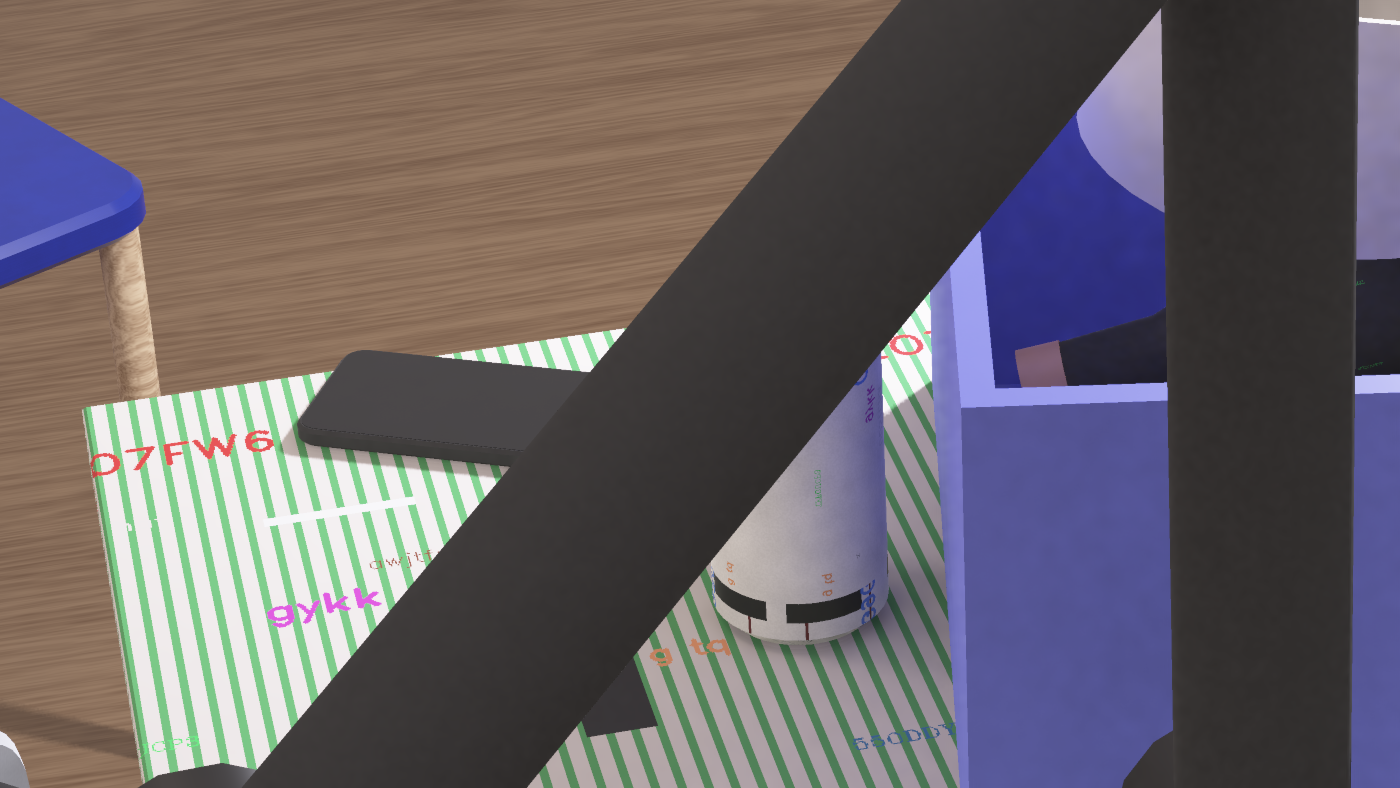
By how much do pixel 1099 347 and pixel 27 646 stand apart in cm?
170.1

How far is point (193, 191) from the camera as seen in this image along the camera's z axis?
375.7 centimetres

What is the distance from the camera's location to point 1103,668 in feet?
4.322

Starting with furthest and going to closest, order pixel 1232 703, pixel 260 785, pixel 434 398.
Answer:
pixel 434 398
pixel 1232 703
pixel 260 785

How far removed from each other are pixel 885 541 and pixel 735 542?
6.0cm

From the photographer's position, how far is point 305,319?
353.6cm

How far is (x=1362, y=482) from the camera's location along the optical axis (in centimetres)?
128.1

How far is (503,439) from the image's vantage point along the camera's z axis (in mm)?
1685

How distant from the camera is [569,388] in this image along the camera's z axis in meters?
1.718

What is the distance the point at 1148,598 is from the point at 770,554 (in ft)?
0.840

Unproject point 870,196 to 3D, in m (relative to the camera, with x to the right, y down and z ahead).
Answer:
(0.040, -0.046, 0.960)

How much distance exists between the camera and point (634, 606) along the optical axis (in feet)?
3.074

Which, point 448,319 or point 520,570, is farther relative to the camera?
point 448,319

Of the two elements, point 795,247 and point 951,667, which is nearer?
point 795,247

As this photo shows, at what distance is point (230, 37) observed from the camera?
4.043 meters

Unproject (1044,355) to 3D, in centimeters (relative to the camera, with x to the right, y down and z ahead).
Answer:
(13.1, -1.5, 156.2)

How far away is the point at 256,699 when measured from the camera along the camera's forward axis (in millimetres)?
1544

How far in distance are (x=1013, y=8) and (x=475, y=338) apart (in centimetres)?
253.0

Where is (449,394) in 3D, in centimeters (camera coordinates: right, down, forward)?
(-10.5, 0.0, 171.9)

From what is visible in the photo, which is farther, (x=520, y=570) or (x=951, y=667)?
(x=951, y=667)

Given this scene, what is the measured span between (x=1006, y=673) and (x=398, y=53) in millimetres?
2734

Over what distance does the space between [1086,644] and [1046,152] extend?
39.0 cm

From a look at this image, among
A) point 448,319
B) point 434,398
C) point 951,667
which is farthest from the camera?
point 448,319
